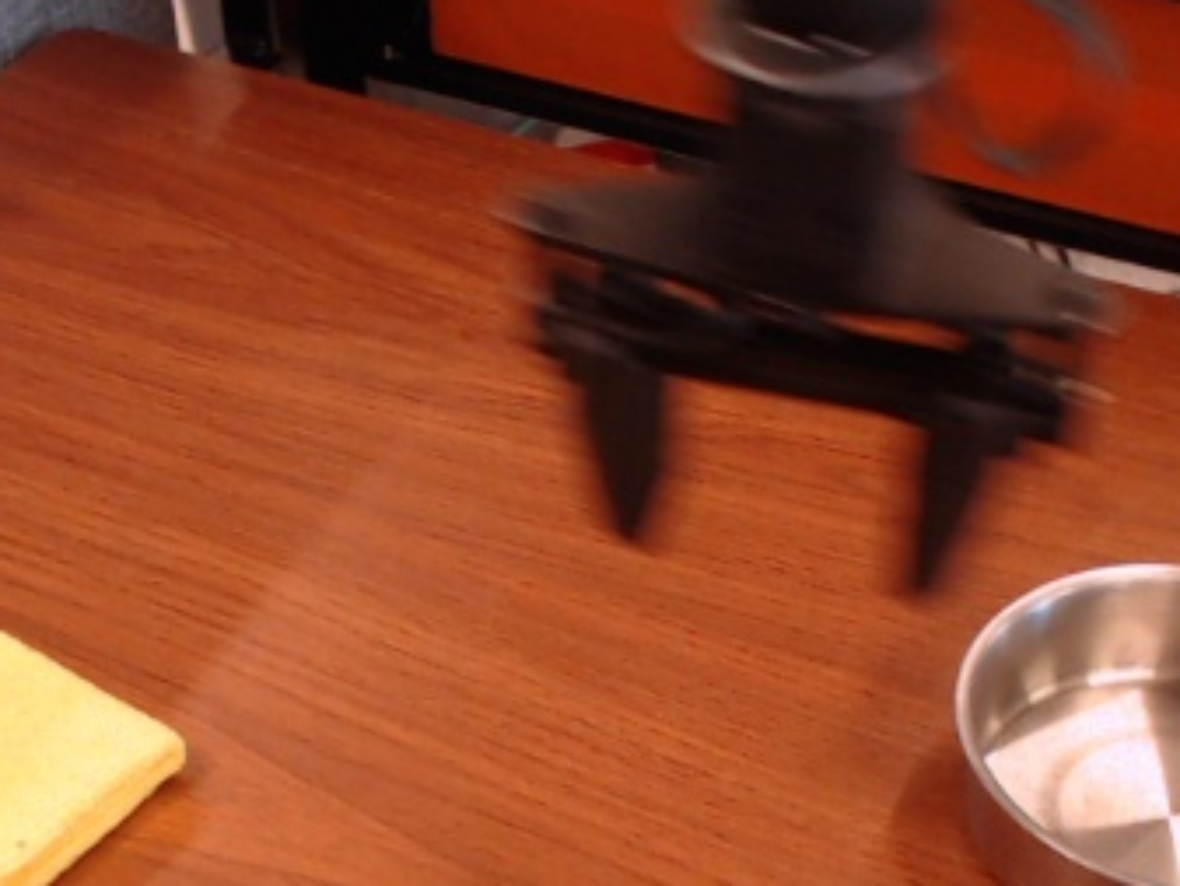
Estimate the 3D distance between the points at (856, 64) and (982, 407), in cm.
6.6
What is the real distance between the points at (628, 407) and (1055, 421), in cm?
7.4
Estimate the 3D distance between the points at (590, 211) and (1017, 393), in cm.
7.9
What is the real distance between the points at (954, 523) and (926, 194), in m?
0.057
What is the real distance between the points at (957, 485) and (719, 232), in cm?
6.1
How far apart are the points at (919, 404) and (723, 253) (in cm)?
4.6
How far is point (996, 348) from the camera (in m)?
0.358
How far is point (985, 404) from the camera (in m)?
0.355
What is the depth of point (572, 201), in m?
0.368
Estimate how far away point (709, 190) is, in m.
0.369
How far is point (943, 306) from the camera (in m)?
0.348
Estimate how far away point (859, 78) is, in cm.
31.1
